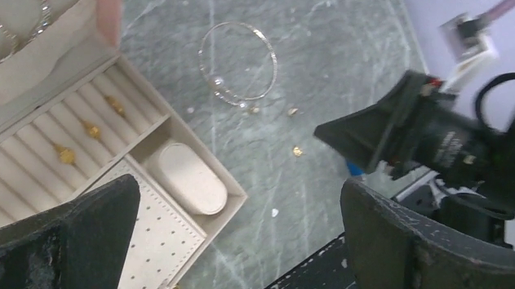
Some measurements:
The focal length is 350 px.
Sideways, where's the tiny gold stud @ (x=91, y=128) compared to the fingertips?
For the tiny gold stud @ (x=91, y=128): 12.1cm left.
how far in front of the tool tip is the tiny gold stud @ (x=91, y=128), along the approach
Close to 10.0cm.
